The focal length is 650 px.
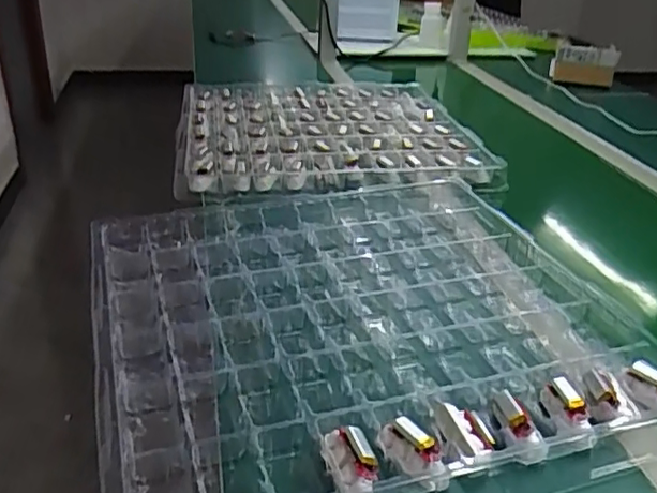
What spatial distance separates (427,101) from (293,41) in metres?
1.00

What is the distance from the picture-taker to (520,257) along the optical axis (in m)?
0.74

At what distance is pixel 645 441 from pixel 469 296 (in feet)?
0.74

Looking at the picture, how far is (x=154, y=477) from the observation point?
450 millimetres

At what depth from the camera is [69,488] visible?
4.874 feet

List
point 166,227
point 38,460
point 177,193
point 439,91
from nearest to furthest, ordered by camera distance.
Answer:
point 166,227 < point 177,193 < point 38,460 < point 439,91

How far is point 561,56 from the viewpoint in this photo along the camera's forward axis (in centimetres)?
146.6

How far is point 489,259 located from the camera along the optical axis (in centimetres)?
72.3

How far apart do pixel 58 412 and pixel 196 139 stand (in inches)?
34.94

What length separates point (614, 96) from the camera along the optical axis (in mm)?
1539

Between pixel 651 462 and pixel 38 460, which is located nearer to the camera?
pixel 651 462

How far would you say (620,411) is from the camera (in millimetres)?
497

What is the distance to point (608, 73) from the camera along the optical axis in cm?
149.9

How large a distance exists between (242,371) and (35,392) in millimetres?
1249

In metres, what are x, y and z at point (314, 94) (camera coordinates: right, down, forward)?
(-0.027, -0.293, 1.263)

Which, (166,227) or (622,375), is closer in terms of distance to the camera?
(622,375)

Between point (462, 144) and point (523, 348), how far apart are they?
49.2 cm

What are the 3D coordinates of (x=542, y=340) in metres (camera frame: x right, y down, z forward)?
(0.201, 0.088, 0.609)

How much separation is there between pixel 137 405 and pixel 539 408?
1.042ft

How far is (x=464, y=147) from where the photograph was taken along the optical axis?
1.01 metres

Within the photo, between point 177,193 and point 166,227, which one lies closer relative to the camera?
point 166,227

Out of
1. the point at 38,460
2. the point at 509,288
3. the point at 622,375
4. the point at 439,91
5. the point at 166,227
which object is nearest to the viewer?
the point at 622,375

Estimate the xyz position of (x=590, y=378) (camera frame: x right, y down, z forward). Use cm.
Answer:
(21.6, 10.9, 53.7)
